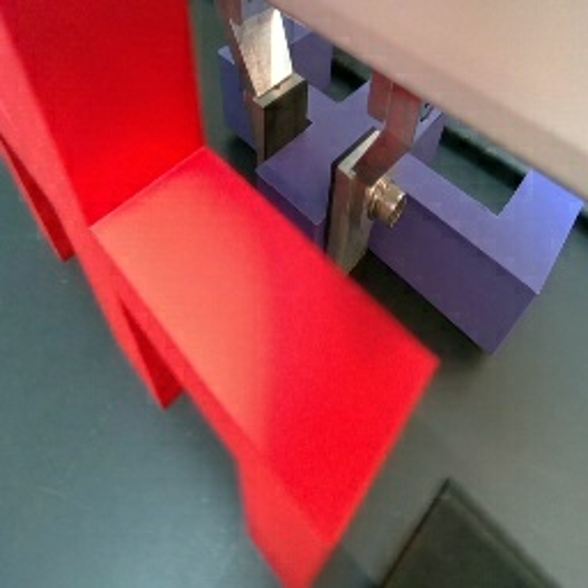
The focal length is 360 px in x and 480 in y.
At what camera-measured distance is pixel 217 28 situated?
25.5 cm

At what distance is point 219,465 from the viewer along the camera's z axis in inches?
4.67

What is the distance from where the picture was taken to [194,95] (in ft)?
0.253

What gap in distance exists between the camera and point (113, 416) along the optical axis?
0.124 m

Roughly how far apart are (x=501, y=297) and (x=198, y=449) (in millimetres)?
117

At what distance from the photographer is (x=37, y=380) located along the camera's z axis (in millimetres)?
129

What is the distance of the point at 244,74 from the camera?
13.7 cm

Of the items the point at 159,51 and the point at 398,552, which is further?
the point at 398,552

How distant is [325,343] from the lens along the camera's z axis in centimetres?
6.2

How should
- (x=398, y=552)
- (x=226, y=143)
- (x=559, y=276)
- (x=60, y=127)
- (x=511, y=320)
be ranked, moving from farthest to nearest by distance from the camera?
(x=226, y=143) → (x=559, y=276) → (x=511, y=320) → (x=398, y=552) → (x=60, y=127)

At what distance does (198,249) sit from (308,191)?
80 millimetres

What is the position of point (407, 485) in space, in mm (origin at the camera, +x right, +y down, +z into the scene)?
(40, 47, 119)

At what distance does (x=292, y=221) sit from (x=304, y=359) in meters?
0.090

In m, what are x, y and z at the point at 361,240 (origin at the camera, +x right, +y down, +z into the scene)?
(0.031, -0.018, 0.150)

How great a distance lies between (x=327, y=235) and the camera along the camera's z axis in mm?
144

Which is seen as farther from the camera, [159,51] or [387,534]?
[387,534]

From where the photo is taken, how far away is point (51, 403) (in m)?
0.125

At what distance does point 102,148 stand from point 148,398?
7.9 cm

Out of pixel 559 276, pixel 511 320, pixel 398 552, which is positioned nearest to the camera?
pixel 398 552

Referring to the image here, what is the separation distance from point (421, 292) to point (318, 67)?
5.30 inches

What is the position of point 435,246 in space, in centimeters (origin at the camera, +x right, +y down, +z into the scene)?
(6.0, -1.5, 14.5)

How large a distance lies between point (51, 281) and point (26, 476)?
6.1 cm

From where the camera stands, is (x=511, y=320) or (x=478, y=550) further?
(x=511, y=320)
